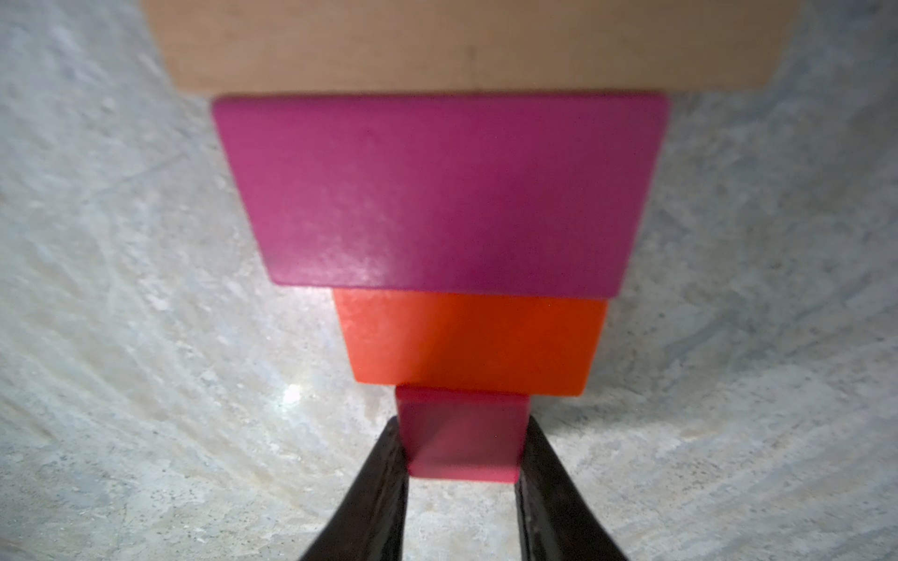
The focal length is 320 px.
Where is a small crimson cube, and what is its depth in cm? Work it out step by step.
Position in the image: (464, 446)
Edges: (400, 432), (525, 439)
Size in pixels = √((525 − 400)² + (439 − 432)²) = 125 px
Real size ≈ 3.2 cm
Distance = focal length × real size ÷ size in pixels = 320 × 3.2 ÷ 125 = 8.2 cm
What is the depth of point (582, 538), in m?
0.06
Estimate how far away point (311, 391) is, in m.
0.09
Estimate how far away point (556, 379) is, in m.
0.07
